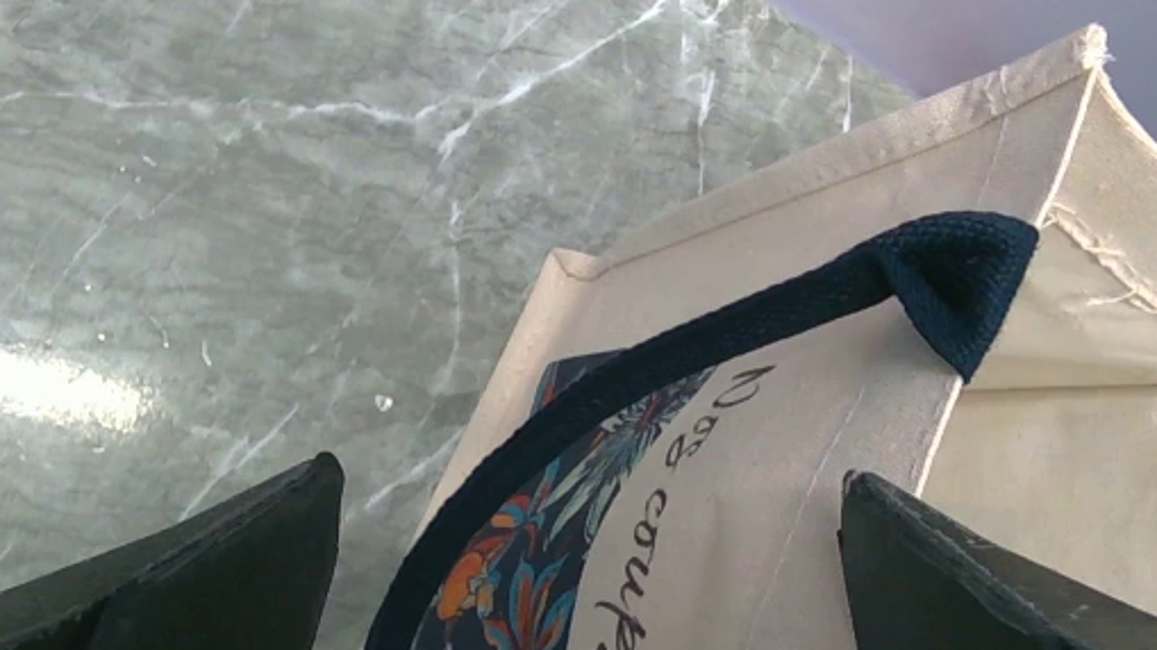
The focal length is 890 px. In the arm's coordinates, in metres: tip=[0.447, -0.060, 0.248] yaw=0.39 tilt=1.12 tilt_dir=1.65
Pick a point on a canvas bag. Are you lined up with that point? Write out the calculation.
Canvas bag: pixel (1108, 448)
Spot straight below the gripper: (289, 499)
Offset right in the image ≈ 0.220 m
Offset up in the image ≈ 0.019 m
Image right, in the arm's axes = (cos(yaw), sin(yaw)) = (cos(0.39), sin(0.39)) = (0.925, 0.380)
Image up, in the arm's axes = (-sin(yaw), cos(yaw)) = (-0.380, 0.925)
Move = offset right * image right + offset up * image up = 0.220 * (0.925, 0.380) + 0.019 * (-0.380, 0.925) = (0.196, 0.101) m
Target = tip + move = (0.447, -0.060) + (0.196, 0.101) = (0.643, 0.041) m
Distance to move = sqrt(0.196^2 + 0.101^2) = 0.220 m
Lined up (within 0.02 m)? 0.220 >= 0.02, so no
